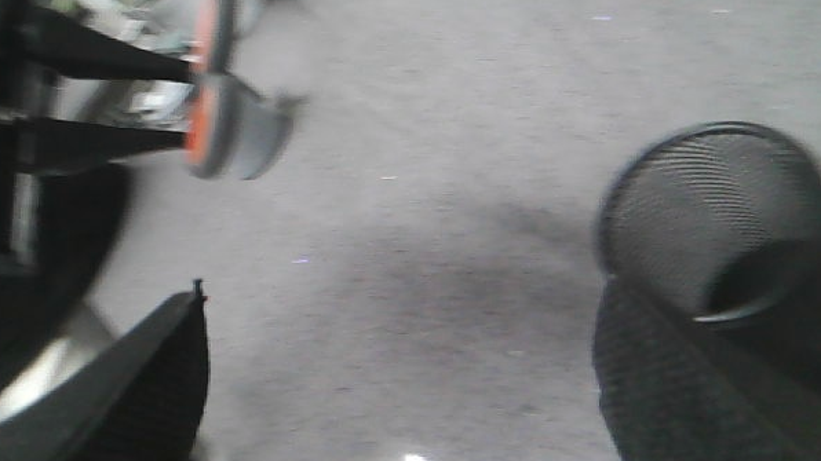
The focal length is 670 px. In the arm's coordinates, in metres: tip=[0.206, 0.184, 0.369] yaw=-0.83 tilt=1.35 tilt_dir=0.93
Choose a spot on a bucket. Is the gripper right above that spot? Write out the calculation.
Bucket: at (723, 226)
Where the gripper would land: below the image
Error right in the image ≈ 0.033 m
Error up in the image ≈ 0.161 m
Image right, in the arm's axes = (cos(yaw), sin(yaw)) = (cos(-0.83), sin(-0.83)) = (0.675, -0.738)
Image up, in the arm's axes = (-sin(yaw), cos(yaw)) = (0.738, 0.675)
Move = error right × image right + error up × image up = 0.033 × (0.675, -0.738) + 0.161 × (0.738, 0.675) = (0.141, 0.084) m
Goal = tip + move = (0.206, 0.184) + (0.141, 0.084) = (0.347, 0.268) m
Length of the move = √(0.141² + 0.084²) = 0.164 m
Lined up (within 0.02 m)? 0.164 ≥ 0.02, so no
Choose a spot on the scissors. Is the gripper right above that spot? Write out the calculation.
Scissors: at (225, 103)
Where the gripper would land: below the image
Error right in the image ≈ -0.103 m
Error up in the image ≈ 0.178 m
Image right, in the arm's axes = (cos(yaw), sin(yaw)) = (cos(-0.83), sin(-0.83)) = (0.675, -0.738)
Image up, in the arm's axes = (-sin(yaw), cos(yaw)) = (0.738, 0.675)
Move = error right × image right + error up × image up = -0.103 × (0.675, -0.738) + 0.178 × (0.738, 0.675) = (0.062, 0.196) m
Goal = tip + move = (0.206, 0.184) + (0.062, 0.196) = (0.268, 0.380) m
Length of the move = √(0.062² + 0.196²) = 0.206 m
Lined up (within 0.02 m)? 0.206 ≥ 0.02, so no
